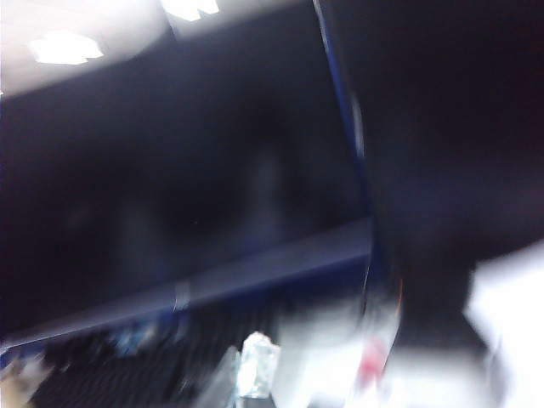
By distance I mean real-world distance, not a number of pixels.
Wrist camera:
Input: How far does point (36, 273) sit from point (356, 177)?
Output: 50.8 cm
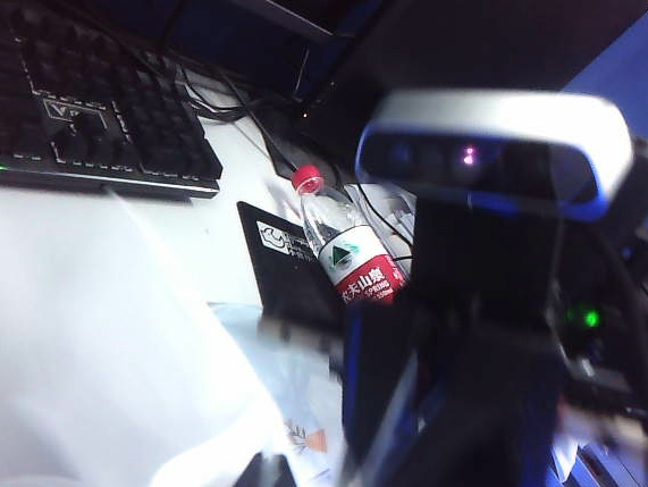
Input: How far does point (275, 283) sit from point (468, 40)?
Output: 37.8 cm
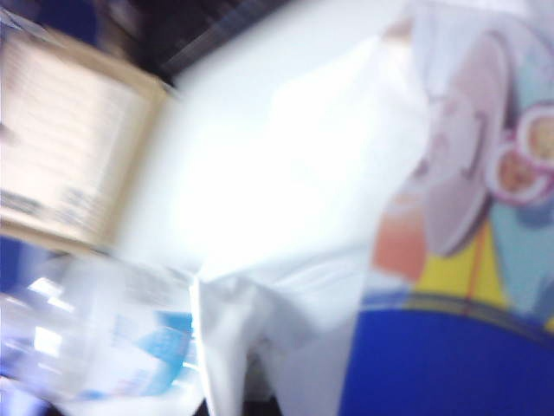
Input: How far does point (90, 99) sit from point (58, 191)?
Output: 9.4 cm
